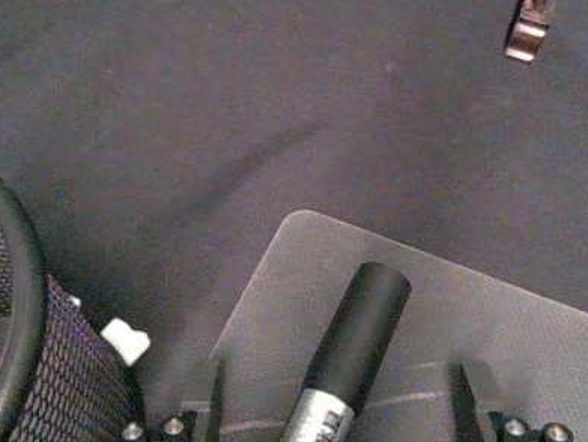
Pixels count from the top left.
(1) Find which of the marker located at (x=339, y=396) and the spot at (x=318, y=245) lies farther from the camera.
Solution: The spot at (x=318, y=245).
(2) Find which of the spot at (x=548, y=89) and the spot at (x=442, y=339) lies farther from the camera.
Solution: The spot at (x=548, y=89).
(3) Find which of the spot at (x=107, y=5) and the spot at (x=146, y=149) lies farther from the camera.
Solution: The spot at (x=107, y=5).
(4) Estimate the camera's range to the spot at (x=333, y=139). [mm] No need to be exact.
Solution: 244 mm.
(5) how far away is the spot at (x=281, y=39) from the camera in this shot
[mm] No need to be exact.
Solution: 276 mm.
(6) The marker located at (x=339, y=396) is how far from the spot at (x=281, y=39) in mm? No need to be exact.
Solution: 172 mm.
